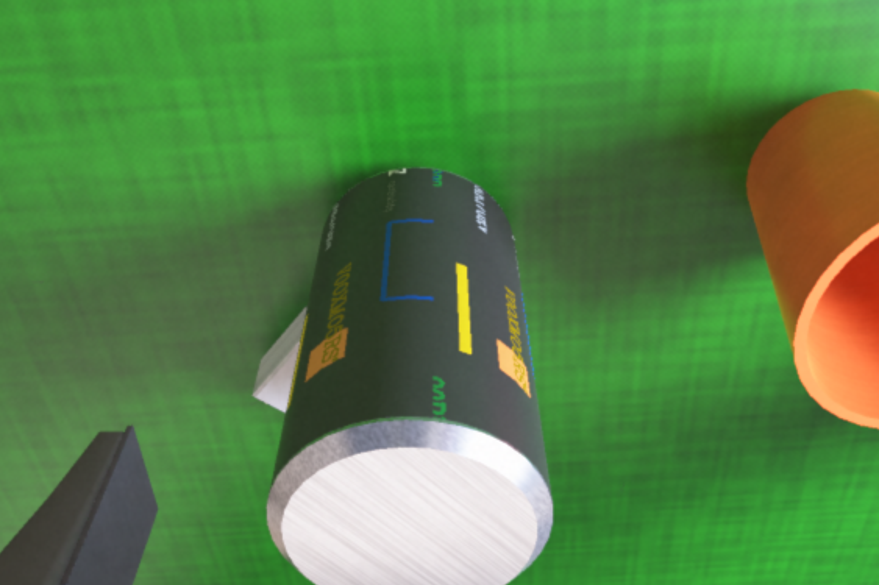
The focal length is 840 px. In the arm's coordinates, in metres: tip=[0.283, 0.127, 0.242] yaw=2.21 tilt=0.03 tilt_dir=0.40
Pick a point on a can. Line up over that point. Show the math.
Can: at (412, 403)
Where the gripper would land: (471, 8)
Offset right in the picture: about -0.016 m
Offset up in the picture: about -0.049 m
Picture right, in the arm's axes = (cos(yaw), sin(yaw)) = (cos(2.21), sin(2.21)) = (-0.597, 0.803)
Picture up, in the arm's axes = (-sin(yaw), cos(yaw)) = (-0.803, -0.597)
Move = offset right * picture right + offset up * picture up = -0.016 * (-0.597, 0.803) + (-0.049) * (-0.803, -0.597) = (0.049, 0.016) m
Target = tip + move = (0.283, 0.127) + (0.049, 0.016) = (0.332, 0.143) m
Distance to move = sqrt(0.049^2 + 0.016^2) = 0.052 m
Lined up already (within 0.02 m)? 0.052 >= 0.02, so no
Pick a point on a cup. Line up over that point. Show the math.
Cup: at (823, 219)
Where the gripper would land: (471, 8)
Offset right in the picture: about 0.087 m
Offset up in the picture: about -0.034 m
Picture right, in the arm's axes = (cos(yaw), sin(yaw)) = (cos(2.21), sin(2.21)) = (-0.597, 0.803)
Picture up, in the arm's axes = (-sin(yaw), cos(yaw)) = (-0.803, -0.597)
Move = offset right * picture right + offset up * picture up = 0.087 * (-0.597, 0.803) + (-0.034) * (-0.803, -0.597) = (-0.025, 0.090) m
Target = tip + move = (0.283, 0.127) + (-0.025, 0.090) = (0.258, 0.217) m
Distance to move = sqrt((-0.025)^2 + 0.090^2) = 0.093 m
Lined up already (within 0.02 m)? 0.093 >= 0.02, so no
